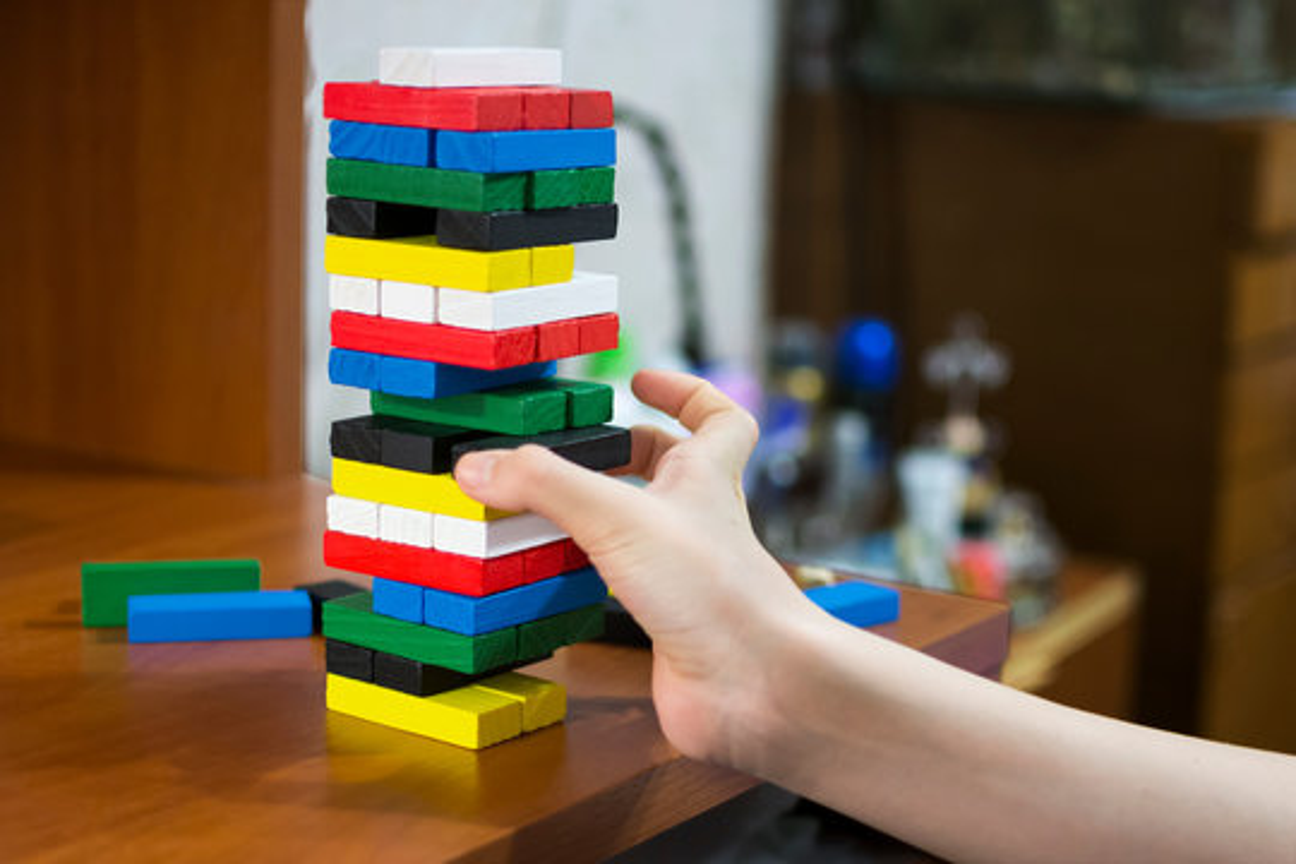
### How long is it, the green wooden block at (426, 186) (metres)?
~0.067 m

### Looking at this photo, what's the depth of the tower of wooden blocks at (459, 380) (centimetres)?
~93.3 cm

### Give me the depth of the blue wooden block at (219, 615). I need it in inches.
~41.0 in

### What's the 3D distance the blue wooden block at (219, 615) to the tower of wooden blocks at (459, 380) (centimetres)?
~17.0 cm

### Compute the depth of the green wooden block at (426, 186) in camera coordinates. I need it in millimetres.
~924 mm

